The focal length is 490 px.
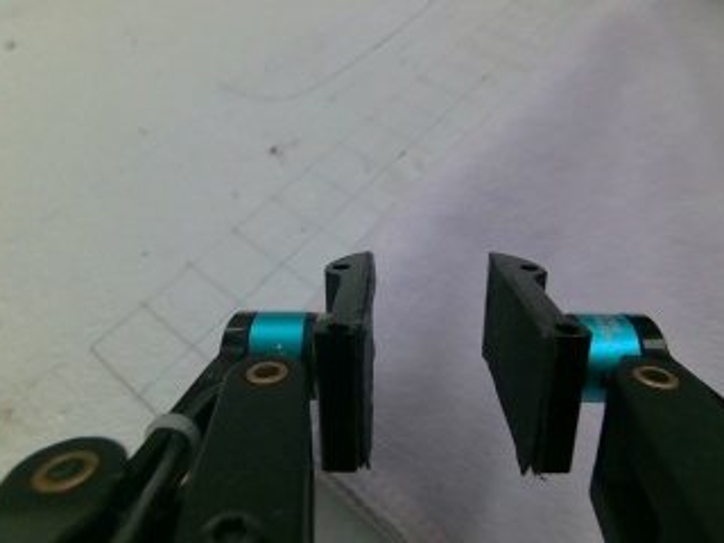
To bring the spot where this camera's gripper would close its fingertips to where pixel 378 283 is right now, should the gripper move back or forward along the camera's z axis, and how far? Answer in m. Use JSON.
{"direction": "forward", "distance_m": 0.051}

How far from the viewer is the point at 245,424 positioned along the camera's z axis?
2.39 inches

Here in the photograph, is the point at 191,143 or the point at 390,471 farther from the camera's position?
the point at 191,143

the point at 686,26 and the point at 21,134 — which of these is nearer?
the point at 21,134

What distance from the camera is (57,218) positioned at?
18.0 cm

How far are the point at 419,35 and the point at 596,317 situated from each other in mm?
210

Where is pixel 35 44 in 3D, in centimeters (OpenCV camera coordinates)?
(-15.8, -11.0, 24.3)

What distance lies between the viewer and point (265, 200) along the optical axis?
7.29 inches

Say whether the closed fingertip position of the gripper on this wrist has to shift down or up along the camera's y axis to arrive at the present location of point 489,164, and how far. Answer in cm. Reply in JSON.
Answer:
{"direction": "up", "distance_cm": 5.1}

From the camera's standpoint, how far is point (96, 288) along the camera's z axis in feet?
0.537

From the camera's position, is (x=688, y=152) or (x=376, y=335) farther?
(x=688, y=152)

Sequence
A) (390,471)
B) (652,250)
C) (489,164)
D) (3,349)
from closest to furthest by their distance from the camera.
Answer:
(390,471) → (3,349) → (652,250) → (489,164)

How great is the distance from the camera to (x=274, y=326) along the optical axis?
84 millimetres

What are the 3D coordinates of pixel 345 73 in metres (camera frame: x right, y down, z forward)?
(-0.008, -0.092, 0.229)

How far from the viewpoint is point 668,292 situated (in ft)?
0.529

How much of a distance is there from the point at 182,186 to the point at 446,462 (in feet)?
0.447

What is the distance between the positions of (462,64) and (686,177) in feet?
0.367

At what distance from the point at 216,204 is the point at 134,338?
0.057 meters

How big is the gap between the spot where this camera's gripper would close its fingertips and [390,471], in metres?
0.049

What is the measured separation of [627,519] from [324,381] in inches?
1.85

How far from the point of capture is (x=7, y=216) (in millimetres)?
181

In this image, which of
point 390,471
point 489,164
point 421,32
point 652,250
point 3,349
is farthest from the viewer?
point 421,32

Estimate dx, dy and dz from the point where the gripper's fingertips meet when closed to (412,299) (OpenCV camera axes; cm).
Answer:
(0.2, 0.2, 4.7)

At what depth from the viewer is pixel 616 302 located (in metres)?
0.160

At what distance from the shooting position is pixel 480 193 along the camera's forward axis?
0.187 meters

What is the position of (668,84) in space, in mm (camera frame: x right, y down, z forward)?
(147, -90, 228)

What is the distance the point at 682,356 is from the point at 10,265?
221mm
